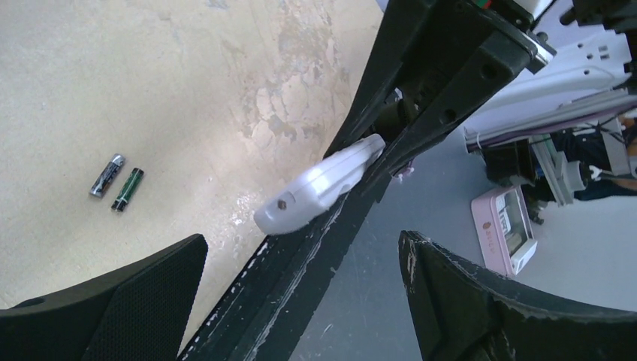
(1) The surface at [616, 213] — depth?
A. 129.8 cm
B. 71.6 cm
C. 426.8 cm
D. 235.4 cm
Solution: D
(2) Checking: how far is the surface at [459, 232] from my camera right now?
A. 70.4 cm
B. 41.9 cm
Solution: A
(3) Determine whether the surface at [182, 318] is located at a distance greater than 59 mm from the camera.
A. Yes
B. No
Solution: A
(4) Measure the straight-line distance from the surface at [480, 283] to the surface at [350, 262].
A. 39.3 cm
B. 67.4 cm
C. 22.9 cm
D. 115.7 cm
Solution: A
